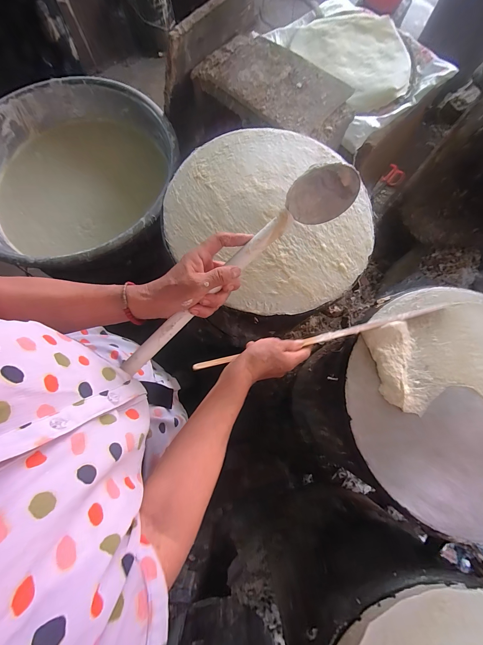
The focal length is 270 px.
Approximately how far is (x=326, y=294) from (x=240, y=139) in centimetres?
35.5

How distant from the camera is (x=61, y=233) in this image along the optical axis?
76.3 centimetres

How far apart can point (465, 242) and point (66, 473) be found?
117.1cm

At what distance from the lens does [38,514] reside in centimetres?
16.9

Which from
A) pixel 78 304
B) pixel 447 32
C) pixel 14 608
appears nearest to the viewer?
pixel 14 608

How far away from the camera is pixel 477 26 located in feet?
4.294

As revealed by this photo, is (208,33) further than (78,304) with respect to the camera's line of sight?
Yes

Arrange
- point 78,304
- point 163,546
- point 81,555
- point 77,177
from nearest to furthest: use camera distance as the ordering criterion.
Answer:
point 81,555 < point 163,546 < point 78,304 < point 77,177

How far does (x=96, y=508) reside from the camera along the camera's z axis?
0.692ft

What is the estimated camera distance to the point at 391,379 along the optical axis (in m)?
0.434

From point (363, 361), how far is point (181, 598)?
0.890 m

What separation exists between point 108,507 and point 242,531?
0.917 metres

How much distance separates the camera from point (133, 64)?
1717 mm

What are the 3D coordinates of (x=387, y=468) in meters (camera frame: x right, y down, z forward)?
(0.219, 0.217, 0.417)

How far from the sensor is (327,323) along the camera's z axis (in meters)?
0.961

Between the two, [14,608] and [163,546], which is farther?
[163,546]

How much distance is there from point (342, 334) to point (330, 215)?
0.185 meters

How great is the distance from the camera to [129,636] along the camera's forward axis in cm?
18.3

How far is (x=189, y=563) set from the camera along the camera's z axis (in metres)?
0.913

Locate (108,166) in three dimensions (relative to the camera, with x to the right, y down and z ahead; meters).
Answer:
(-0.426, -0.502, 0.865)

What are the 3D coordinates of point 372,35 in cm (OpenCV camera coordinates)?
(39.7, -87.2, 82.0)

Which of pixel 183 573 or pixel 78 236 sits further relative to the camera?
pixel 183 573

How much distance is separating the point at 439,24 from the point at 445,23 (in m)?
0.029
